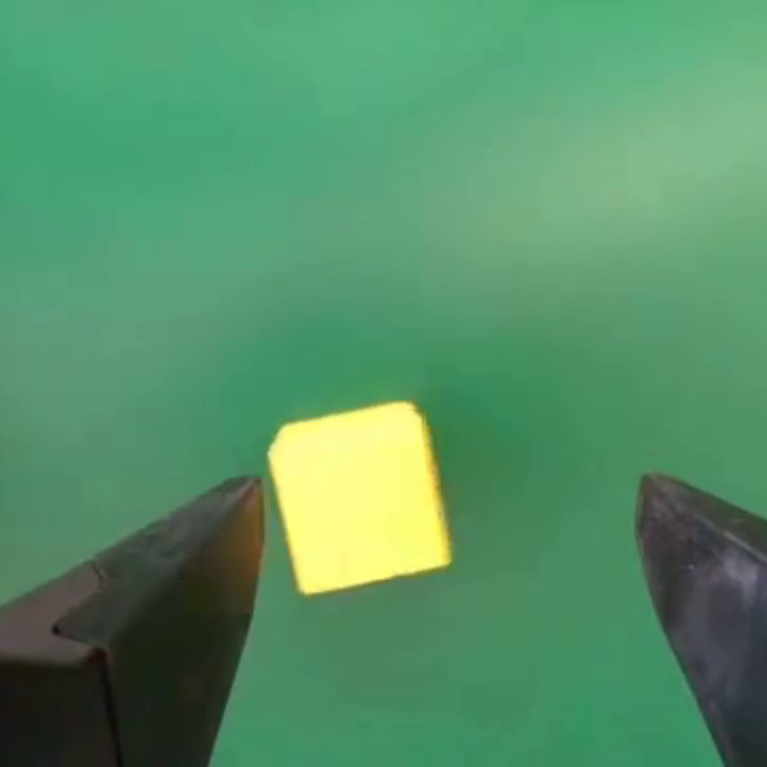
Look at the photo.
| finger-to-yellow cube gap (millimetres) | 35 |
